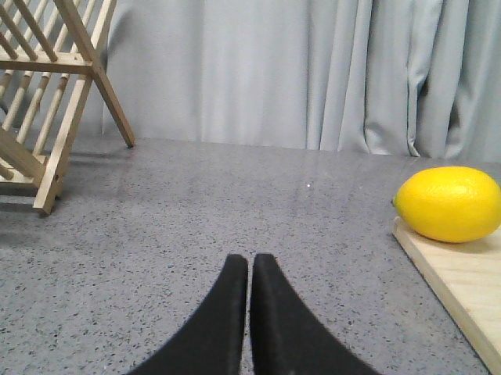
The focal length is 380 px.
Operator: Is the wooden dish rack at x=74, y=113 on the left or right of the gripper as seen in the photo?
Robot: Left
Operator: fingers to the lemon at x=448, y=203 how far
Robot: 26.2 centimetres
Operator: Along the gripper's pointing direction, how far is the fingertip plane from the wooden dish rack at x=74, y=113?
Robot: 33.0 centimetres
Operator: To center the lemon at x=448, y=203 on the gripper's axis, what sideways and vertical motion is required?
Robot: Right 16.6 centimetres / down 6.5 centimetres
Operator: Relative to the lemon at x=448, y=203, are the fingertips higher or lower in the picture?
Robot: Lower
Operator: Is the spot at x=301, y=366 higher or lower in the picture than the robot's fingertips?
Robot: Lower
